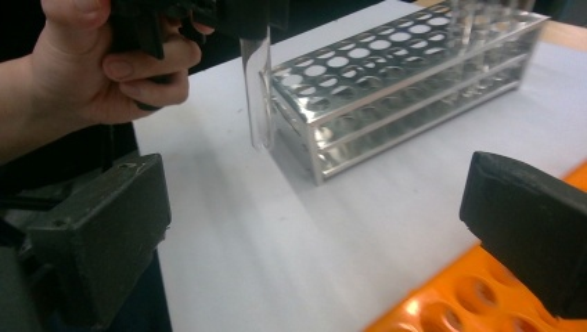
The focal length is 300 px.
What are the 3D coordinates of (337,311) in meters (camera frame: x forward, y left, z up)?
(0.194, -0.029, -0.095)

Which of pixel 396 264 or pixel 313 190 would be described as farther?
pixel 313 190

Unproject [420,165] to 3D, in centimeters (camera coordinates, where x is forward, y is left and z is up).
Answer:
(26.8, -11.3, 0.0)

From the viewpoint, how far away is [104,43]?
189mm

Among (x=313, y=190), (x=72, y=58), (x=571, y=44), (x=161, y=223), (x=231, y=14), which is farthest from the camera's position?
(x=571, y=44)

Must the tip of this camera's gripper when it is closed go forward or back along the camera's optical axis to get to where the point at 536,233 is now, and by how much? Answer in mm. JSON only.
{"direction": "back", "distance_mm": 47}

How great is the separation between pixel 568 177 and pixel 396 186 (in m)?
0.109

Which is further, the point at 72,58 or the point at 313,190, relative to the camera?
the point at 313,190

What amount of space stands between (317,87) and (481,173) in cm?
18.7

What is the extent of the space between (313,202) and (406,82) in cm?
12.4

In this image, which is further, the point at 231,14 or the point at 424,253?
the point at 424,253

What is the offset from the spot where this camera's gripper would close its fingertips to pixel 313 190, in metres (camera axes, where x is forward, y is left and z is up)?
(0.157, -0.010, -0.015)

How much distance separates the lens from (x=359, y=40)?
0.299 metres

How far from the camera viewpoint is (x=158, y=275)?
23.9 centimetres

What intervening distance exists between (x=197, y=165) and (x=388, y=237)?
0.676ft

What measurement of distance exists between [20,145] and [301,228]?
0.237m

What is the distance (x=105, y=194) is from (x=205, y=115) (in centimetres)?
33.5

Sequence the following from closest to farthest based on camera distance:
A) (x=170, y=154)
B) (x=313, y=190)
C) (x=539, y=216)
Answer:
1. (x=539, y=216)
2. (x=313, y=190)
3. (x=170, y=154)

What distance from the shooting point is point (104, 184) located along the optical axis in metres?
0.071

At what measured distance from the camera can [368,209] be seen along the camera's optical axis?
0.245 metres

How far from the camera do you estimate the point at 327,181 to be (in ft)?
0.896

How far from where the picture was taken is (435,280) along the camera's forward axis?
15.1cm

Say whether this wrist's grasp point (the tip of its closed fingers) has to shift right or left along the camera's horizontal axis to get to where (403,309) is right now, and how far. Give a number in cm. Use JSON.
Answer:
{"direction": "right", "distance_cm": 4.4}

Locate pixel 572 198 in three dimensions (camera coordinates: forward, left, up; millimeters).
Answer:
(61, -57, -7)

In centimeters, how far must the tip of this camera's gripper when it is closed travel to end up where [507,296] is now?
11.0

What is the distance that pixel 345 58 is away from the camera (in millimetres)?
276

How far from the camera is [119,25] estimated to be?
191 millimetres
